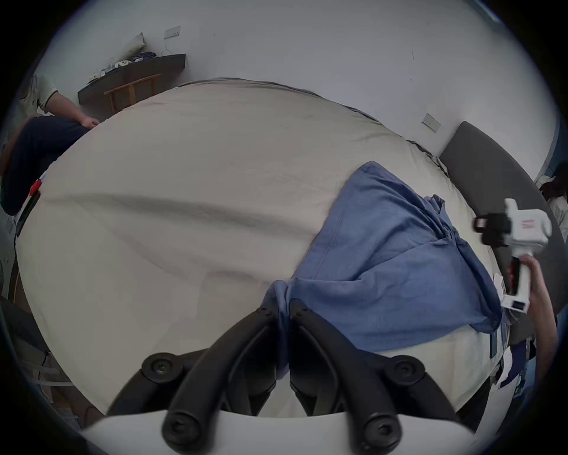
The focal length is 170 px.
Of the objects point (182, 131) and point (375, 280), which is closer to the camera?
point (375, 280)

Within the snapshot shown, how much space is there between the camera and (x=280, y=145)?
31.7 cm

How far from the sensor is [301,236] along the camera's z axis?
0.634 ft

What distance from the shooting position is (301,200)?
230mm

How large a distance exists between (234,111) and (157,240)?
1.417 feet

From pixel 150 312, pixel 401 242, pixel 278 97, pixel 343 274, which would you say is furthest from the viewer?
pixel 278 97

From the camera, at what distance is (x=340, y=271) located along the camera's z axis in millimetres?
167

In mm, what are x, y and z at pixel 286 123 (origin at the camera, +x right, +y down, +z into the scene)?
(7, -292, 409)

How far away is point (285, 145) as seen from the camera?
322 millimetres

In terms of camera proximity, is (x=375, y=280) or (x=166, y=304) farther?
(x=375, y=280)

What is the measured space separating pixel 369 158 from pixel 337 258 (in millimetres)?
370

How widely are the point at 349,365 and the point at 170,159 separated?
0.32 metres

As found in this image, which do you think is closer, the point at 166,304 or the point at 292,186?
the point at 166,304

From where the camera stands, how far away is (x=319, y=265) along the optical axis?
0.17 meters

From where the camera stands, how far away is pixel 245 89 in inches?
25.23

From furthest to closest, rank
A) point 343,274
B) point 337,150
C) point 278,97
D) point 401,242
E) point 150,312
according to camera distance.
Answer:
point 278,97 → point 337,150 → point 401,242 → point 343,274 → point 150,312

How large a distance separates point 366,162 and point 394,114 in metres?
1.03

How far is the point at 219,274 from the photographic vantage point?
0.484 feet

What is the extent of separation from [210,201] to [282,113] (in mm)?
445

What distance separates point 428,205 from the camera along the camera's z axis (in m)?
0.30

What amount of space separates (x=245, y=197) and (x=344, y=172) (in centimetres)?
21.0

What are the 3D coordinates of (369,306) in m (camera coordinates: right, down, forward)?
(0.092, 0.084, 0.154)

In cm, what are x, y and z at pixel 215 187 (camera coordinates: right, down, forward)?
(-9.2, -5.4, 20.8)
